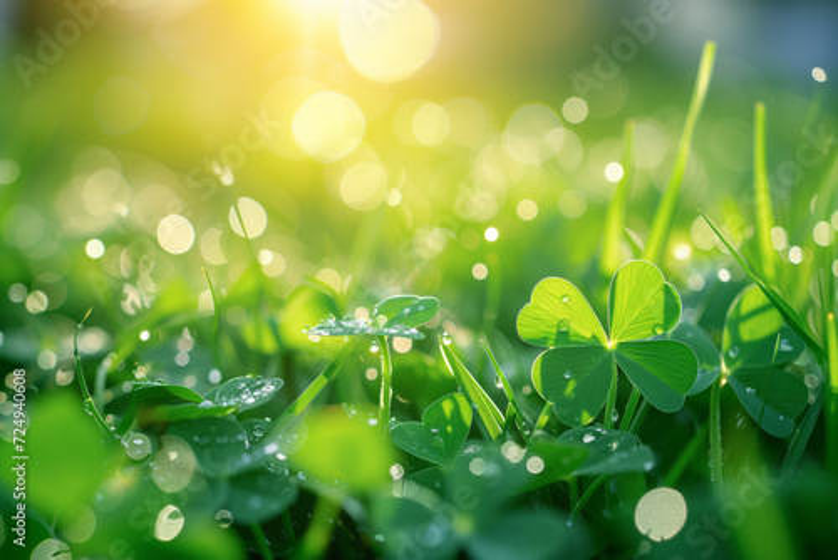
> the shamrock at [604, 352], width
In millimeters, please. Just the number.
26
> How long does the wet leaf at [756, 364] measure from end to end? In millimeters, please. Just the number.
25
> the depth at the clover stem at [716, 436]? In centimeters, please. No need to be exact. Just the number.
15
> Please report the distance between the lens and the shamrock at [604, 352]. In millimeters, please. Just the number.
161
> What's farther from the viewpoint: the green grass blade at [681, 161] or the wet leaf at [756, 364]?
green grass blade
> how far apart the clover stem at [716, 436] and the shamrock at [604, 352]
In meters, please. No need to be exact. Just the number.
0.02
